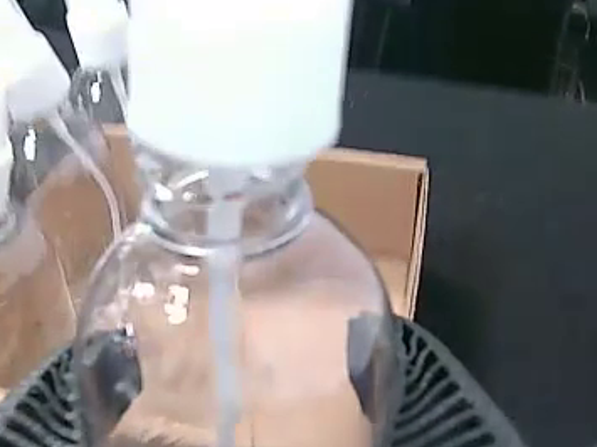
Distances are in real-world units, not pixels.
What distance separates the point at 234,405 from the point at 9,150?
0.448 ft

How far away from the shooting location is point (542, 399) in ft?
0.907

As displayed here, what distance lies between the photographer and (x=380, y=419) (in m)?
0.106

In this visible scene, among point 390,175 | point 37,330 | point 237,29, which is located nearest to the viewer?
point 237,29

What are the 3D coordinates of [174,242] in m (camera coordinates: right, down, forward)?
(-0.016, 0.003, 0.098)

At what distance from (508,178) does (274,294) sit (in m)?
0.289

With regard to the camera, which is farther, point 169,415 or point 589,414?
point 589,414

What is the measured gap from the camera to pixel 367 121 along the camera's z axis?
15.96 inches

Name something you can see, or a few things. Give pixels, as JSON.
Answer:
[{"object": "clear bottle", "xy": [237, 311]}]

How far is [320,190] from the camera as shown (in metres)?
0.328

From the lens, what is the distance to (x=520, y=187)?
36.2cm

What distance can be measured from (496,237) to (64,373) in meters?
0.258

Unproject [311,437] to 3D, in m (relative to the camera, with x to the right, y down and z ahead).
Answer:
(0.002, 0.029, 0.103)

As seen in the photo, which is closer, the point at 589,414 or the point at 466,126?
the point at 589,414

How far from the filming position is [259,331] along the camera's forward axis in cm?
9.9

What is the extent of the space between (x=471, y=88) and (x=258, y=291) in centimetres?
35.1

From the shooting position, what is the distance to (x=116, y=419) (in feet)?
0.335

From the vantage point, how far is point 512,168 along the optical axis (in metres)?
0.373
